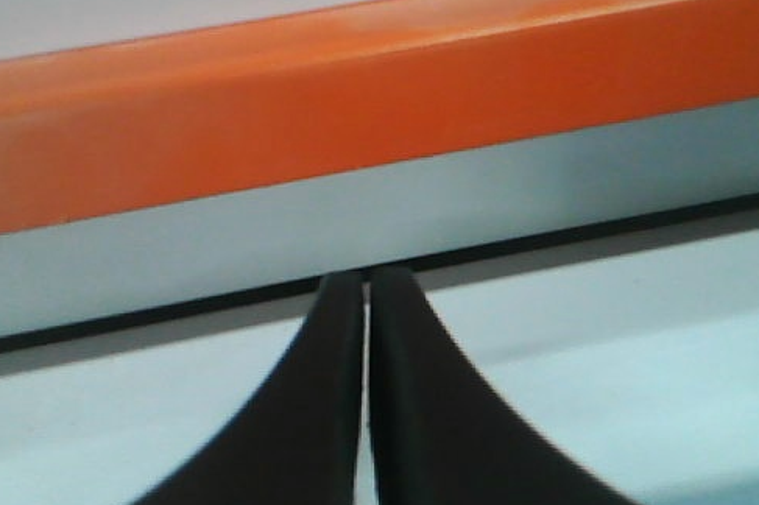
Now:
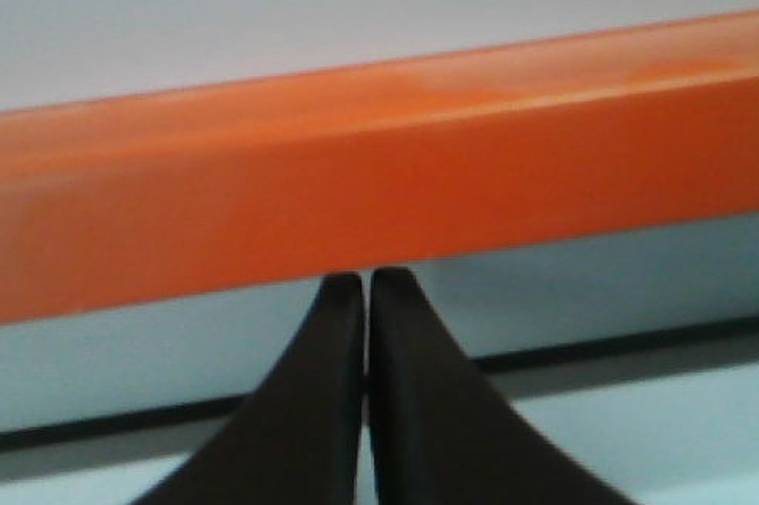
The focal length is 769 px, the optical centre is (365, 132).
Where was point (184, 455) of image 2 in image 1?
[157, 348]
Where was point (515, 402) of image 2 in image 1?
[433, 294]
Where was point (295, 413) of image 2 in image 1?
on the gripper
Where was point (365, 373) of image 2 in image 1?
on the gripper
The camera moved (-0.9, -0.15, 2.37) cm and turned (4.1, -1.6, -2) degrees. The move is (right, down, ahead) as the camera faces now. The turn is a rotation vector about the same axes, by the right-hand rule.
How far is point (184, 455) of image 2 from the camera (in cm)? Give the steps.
In image 1: (157, 348)
Lens distortion: small
Corrected for the turn = (157, 348) rotated by (-4.1, 1.6, 2) degrees = (167, 400)
Disparity in y = 400 - 455 = -55 px
Pixels from centre = 400 - 132 = 268 px
Depth = (focal length × move down - pixels from centre × move ahead) / disparity = (769 × (-0.15) - 268 × 2.37) / (-55) = (-115.35 - 635.16) / (-55) = -750.51 / (-55) = 13.6 cm
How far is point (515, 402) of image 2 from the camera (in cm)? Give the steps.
In image 1: (433, 294)
Lens distortion: small
Corrected for the turn = (433, 294) rotated by (-4.1, 1.6, 2) degrees = (449, 356)
Disparity in x = 449 - 515 = -66 px
Pixels from centre = 449 - 365 = 84 px
Depth = (focal length × move right - pixels from centre × move ahead) / disparity = (769 × (-0.9) - 84 × 2.37) / (-66) = (-692.1 - 199.08) / (-66) = -891.18 / (-66) = 13.5 cm
